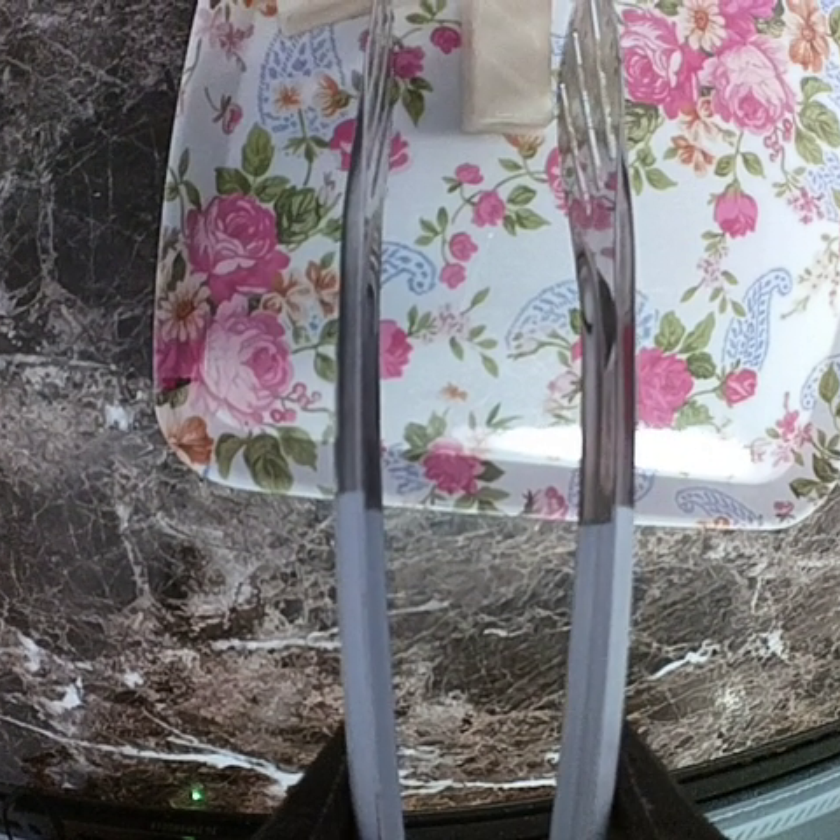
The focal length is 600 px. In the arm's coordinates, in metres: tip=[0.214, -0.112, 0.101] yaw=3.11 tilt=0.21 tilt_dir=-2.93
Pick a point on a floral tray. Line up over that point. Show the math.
Floral tray: at (783, 112)
Going straight down, the gripper lands at: (418, 499)
Error right in the picture ≈ 0.111 m
Error up in the picture ≈ 0.115 m
Picture right, in the arm's axes = (cos(yaw), sin(yaw)) = (cos(3.11), sin(3.11)) = (-1.000, 0.032)
Picture up, in the arm's axes = (-sin(yaw), cos(yaw)) = (-0.032, -1.000)
Move = error right × picture right + error up × picture up = 0.111 × (-1.000, 0.032) + 0.115 × (-0.032, -1.000) = (-0.115, -0.111) m
Target = tip + move = (0.214, -0.112) + (-0.115, -0.111) = (0.099, -0.223) m
Length of the move = √((-0.115)² + (-0.111)²) = 0.160 m
Lined up before moving (within 0.02 m)? 0.160 ≥ 0.02, so no
